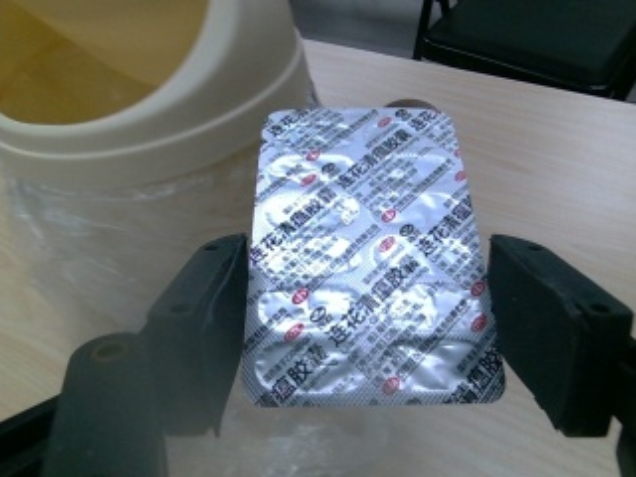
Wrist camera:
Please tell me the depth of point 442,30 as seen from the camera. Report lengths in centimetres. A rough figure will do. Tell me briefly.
The distance from the camera to point 442,30 is 90 centimetres.
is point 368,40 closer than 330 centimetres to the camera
Yes.
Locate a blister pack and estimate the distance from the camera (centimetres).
366,247, 9 centimetres
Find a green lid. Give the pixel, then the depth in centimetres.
No green lid in view, so I can't say.
